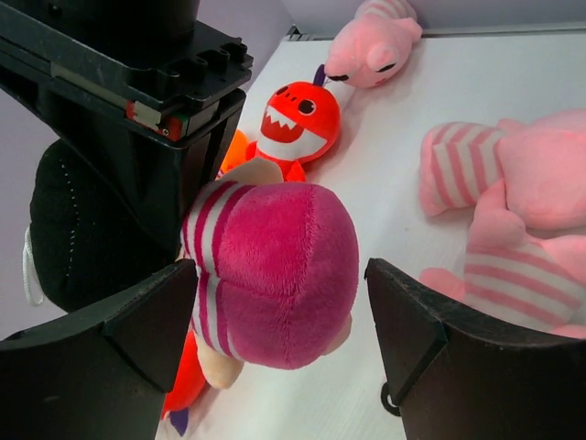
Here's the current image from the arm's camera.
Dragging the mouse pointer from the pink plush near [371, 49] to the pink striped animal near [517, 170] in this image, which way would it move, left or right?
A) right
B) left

A

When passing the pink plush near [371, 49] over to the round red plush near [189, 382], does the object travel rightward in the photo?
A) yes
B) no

B

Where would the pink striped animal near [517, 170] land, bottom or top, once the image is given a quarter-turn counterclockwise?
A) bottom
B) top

B

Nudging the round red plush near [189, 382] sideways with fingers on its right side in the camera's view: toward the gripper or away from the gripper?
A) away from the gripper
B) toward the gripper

A

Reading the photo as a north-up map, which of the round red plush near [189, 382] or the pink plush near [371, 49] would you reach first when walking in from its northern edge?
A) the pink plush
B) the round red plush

A

